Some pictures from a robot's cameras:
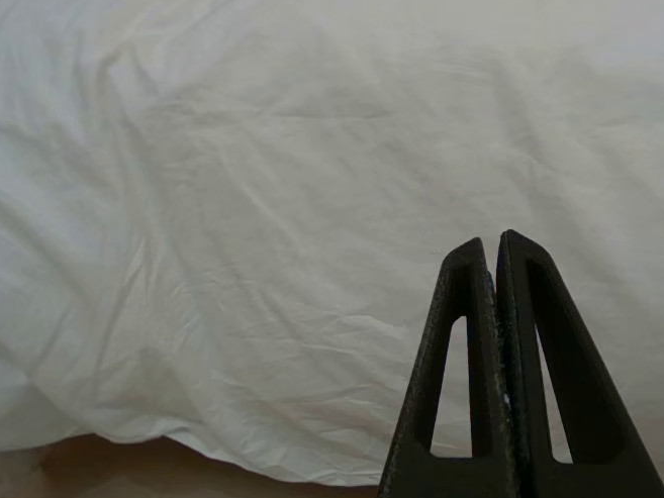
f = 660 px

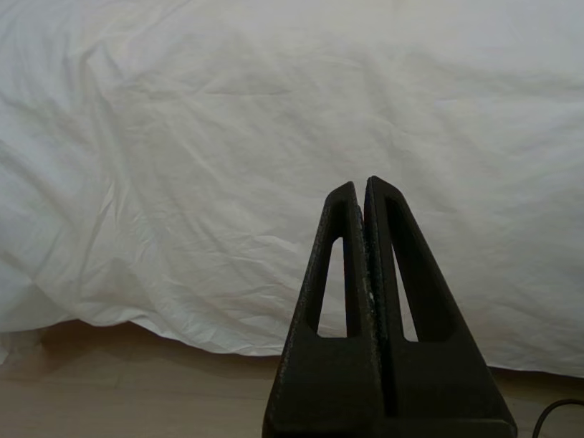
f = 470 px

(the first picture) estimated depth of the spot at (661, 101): 442 millimetres
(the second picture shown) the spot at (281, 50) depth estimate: 498 millimetres
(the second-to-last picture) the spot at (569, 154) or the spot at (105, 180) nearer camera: the spot at (569, 154)
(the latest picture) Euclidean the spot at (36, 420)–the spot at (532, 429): 830 millimetres
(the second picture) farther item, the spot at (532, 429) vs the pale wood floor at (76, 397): the pale wood floor at (76, 397)
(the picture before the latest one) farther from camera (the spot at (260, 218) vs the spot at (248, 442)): the spot at (248, 442)
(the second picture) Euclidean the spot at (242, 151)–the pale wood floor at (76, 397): 619 millimetres
